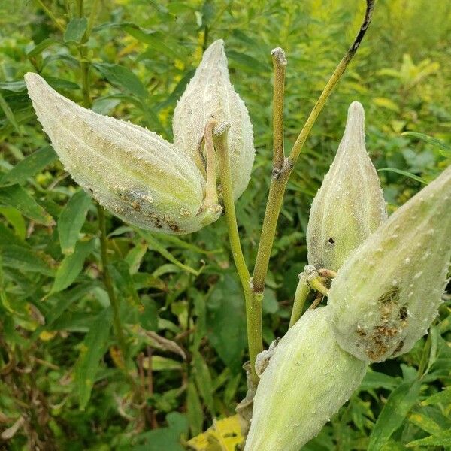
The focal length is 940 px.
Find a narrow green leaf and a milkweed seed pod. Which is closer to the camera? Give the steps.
Narrow green leaf: at (92, 356), depth ≈ 61.5 cm
Milkweed seed pod: at (124, 164), depth ≈ 40.2 cm
Comparison: 40.2 < 61.5
Closer: milkweed seed pod
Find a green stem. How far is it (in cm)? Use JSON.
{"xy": [240, 258], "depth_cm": 41.9}
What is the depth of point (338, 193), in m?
0.425
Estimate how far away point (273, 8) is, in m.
0.673
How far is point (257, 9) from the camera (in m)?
0.691
